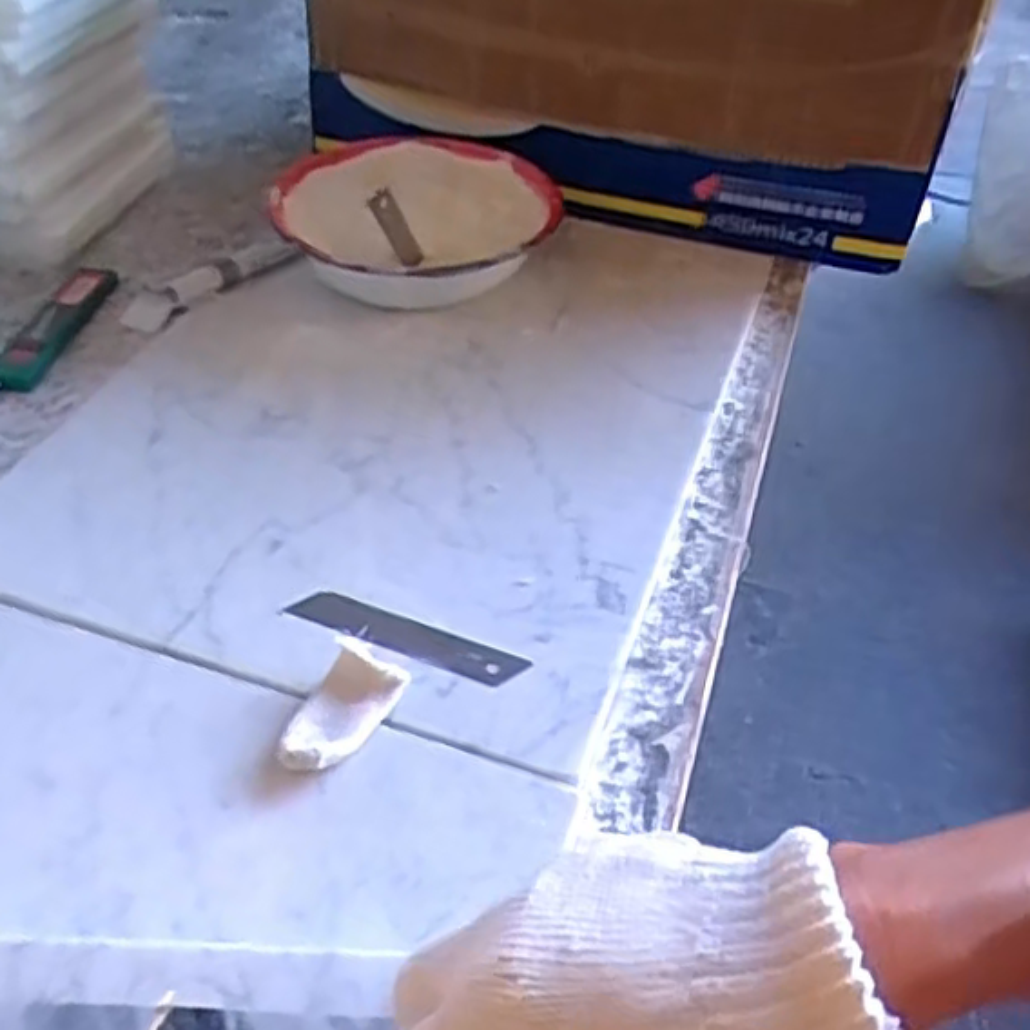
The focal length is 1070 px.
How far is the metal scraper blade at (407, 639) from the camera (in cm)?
45.0
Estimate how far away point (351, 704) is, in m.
0.399
